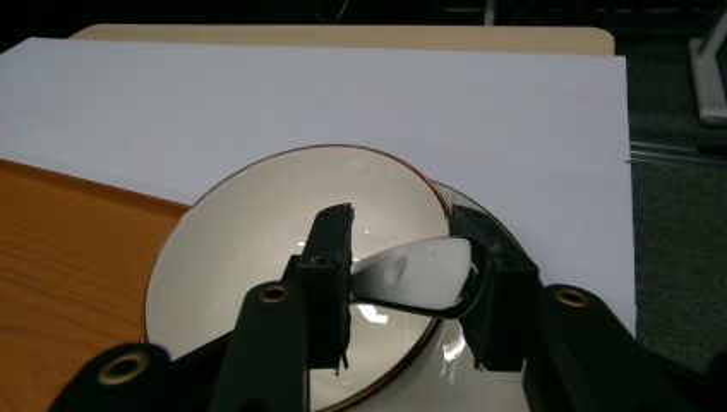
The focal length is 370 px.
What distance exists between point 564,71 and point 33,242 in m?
0.416

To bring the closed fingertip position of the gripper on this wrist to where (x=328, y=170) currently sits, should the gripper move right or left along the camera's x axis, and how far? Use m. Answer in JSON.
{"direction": "left", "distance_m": 0.025}

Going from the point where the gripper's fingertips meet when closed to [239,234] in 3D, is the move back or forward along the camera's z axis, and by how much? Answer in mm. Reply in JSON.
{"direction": "forward", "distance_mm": 54}

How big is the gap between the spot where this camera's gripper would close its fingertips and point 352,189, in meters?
0.064

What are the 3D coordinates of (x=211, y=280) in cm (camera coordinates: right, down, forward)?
(-6.2, 3.0, 15.2)

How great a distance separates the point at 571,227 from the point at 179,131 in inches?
12.42

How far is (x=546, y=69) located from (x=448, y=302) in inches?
11.02

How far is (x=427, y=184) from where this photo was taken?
0.148 m

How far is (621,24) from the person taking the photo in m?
1.575

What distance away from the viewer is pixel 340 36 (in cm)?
43.8

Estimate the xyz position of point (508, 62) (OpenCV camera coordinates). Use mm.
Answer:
(123, -121, 310)

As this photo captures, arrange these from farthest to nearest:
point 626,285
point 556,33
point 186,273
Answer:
point 556,33 > point 626,285 > point 186,273

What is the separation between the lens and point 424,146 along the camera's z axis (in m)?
0.261

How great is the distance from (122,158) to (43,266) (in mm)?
109

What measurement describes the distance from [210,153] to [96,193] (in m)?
0.088

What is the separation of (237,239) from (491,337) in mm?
122

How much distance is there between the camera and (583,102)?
0.863 feet

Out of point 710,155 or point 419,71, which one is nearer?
point 419,71

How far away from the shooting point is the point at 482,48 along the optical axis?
0.368 metres

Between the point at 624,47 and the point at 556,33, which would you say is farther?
the point at 624,47

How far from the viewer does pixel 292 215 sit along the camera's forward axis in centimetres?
17.8

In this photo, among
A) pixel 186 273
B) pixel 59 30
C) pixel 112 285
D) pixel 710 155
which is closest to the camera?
pixel 186 273

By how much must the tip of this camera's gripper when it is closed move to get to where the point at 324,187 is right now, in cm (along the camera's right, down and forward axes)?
(-2.6, -1.7, 6.3)

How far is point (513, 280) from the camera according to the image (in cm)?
7.2

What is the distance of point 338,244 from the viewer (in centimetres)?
8.4

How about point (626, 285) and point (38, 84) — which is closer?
point (626, 285)

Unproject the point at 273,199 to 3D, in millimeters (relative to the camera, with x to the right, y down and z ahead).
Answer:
(-41, -3, 173)
